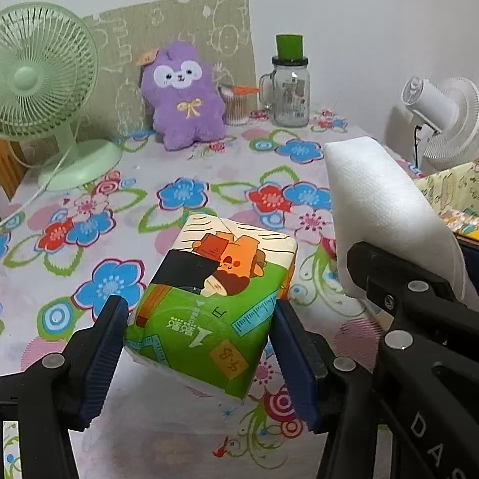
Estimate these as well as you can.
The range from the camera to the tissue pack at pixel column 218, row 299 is 11.4 centimeters.
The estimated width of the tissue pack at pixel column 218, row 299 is 5.1 centimeters.
